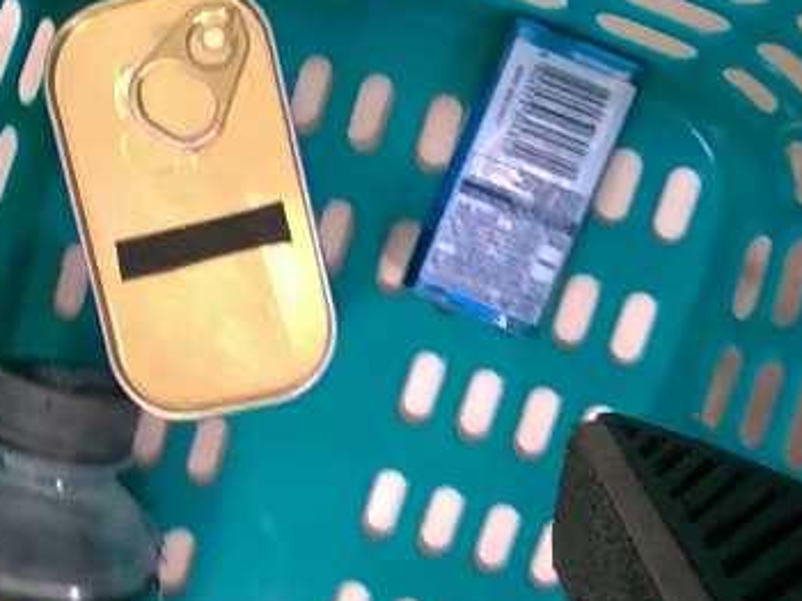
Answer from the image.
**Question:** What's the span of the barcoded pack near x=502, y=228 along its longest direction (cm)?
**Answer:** about 7.5 cm

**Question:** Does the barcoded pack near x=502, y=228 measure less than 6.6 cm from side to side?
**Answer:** yes

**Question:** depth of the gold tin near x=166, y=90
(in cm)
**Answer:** about 21.3 cm

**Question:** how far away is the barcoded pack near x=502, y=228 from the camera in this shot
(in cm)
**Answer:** about 23.7 cm

